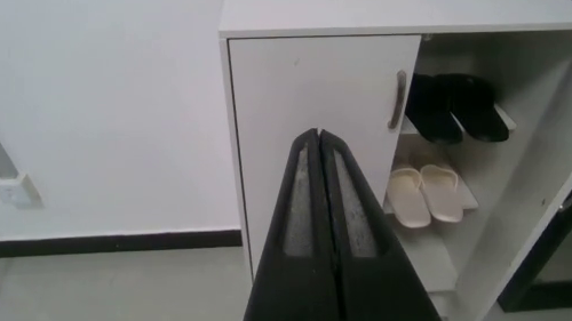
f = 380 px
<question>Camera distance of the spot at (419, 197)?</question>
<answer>Close to 73.2 cm.</answer>
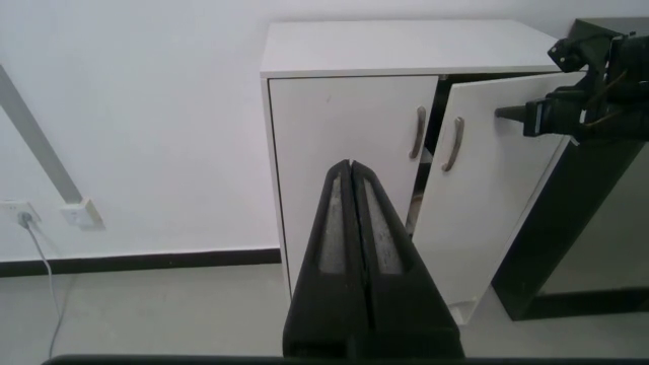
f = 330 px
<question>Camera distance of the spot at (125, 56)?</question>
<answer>Close to 62.5 cm.</answer>
